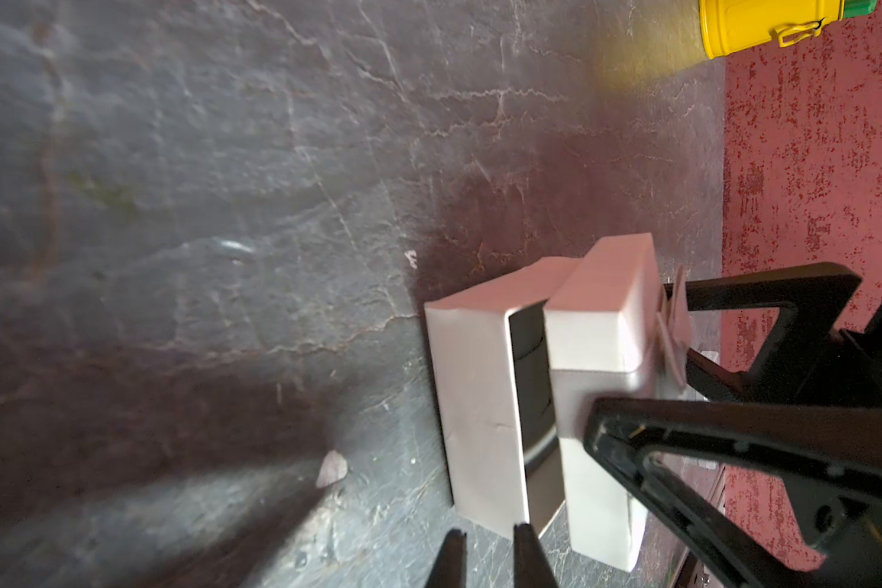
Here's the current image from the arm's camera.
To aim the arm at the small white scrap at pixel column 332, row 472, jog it 4 cm to the left and 1 cm up.
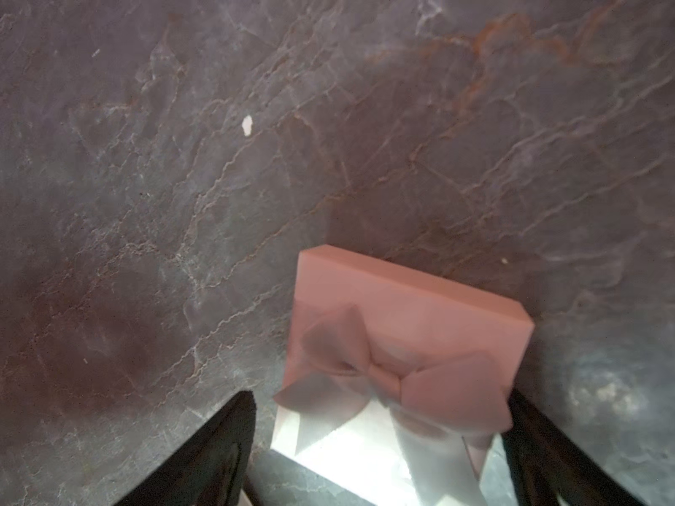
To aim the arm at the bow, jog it 2 cm to the right and 2 cm up.
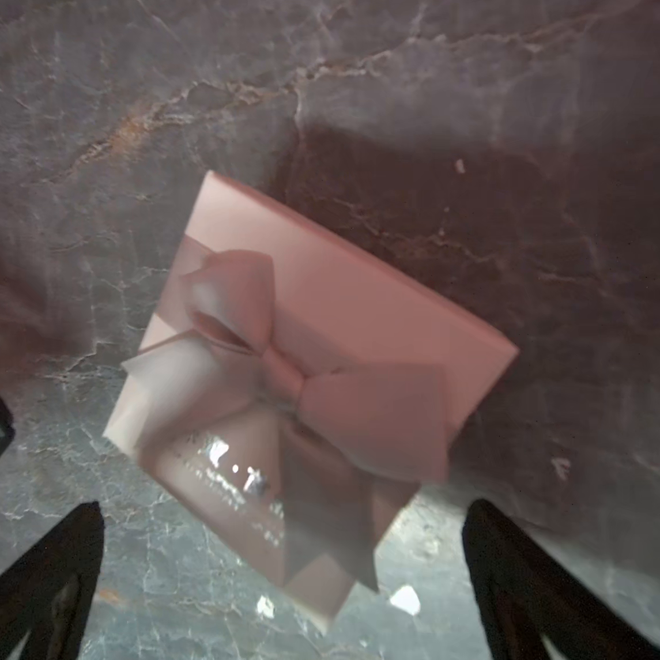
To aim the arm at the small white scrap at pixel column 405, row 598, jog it 4 cm to the right and 4 cm down.
